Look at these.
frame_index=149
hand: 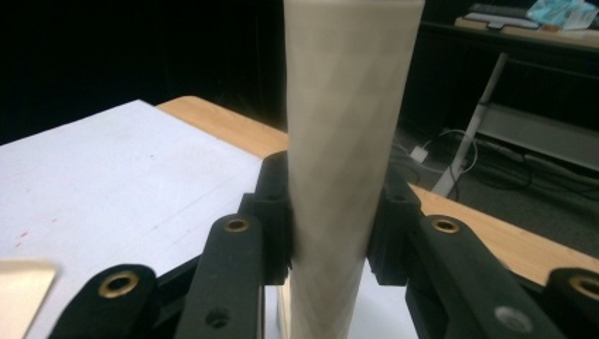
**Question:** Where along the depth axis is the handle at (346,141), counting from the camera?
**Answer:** 6.4 centimeters.

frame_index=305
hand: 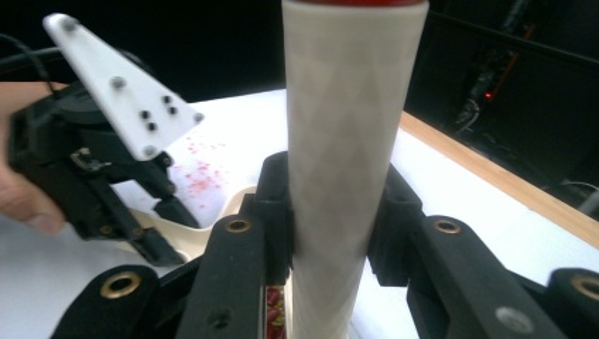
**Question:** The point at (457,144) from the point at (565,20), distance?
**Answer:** 153.0 centimeters.

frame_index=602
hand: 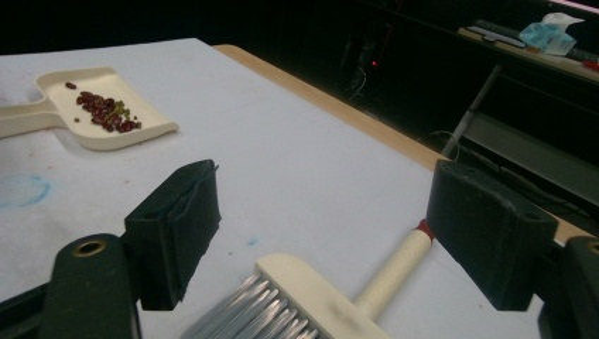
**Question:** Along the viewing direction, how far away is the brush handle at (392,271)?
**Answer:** 25.6 centimeters.

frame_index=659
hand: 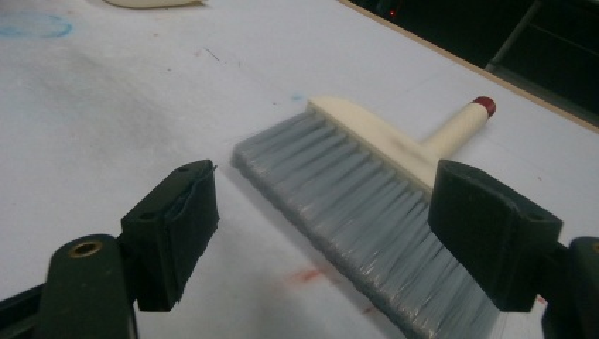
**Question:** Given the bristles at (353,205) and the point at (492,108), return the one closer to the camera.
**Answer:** The bristles at (353,205).

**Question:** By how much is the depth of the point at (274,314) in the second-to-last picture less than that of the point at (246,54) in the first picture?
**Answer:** 115.5 centimeters.

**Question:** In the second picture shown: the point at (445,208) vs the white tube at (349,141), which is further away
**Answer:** The point at (445,208).

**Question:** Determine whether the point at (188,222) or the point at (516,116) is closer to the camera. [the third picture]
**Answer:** The point at (188,222).

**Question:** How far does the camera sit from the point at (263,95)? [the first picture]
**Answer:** 146.3 centimeters.

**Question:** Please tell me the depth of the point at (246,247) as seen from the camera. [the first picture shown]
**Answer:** 6.4 centimeters.

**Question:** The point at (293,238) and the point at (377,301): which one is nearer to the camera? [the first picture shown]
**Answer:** The point at (293,238).

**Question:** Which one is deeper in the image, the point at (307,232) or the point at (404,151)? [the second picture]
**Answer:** The point at (404,151).

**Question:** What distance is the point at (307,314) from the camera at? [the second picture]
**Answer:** 9.8 centimeters.

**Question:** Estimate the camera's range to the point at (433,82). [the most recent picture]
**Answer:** 33.8 centimeters.

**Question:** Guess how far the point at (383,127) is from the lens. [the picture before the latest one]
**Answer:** 53.9 centimeters.

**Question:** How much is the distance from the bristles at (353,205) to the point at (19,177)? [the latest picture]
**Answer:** 16.2 centimeters.

